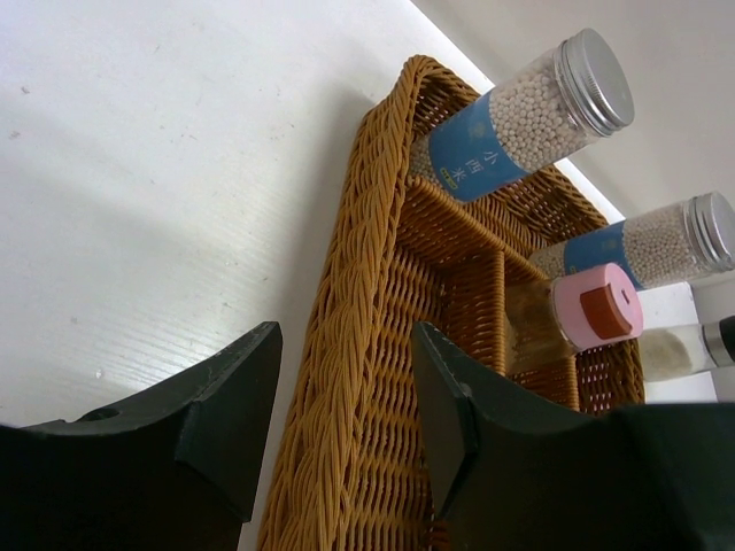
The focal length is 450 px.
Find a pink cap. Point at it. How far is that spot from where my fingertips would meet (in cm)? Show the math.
Where the fingertips would meet: pixel (344, 332), depth ≈ 14.9 cm
Pink cap: pixel (595, 301), depth ≈ 25.8 cm
Ahead = object depth - fingertip depth = 25.8 - 14.9 = 10.9 cm
Right of the fingertips ≈ 14.2 cm
Down from the fingertips ≈ -0.5 cm
Distance = sqrt(ahead^2 + right^2 + down^2) = sqrt(10.9^2 + 14.2^2 + (-0.5)^2) = 17.9 cm
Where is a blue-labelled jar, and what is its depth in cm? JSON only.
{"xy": [570, 98], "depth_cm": 23.4}
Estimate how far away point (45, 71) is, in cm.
21.2
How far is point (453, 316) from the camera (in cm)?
31.2
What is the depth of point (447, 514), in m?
0.095
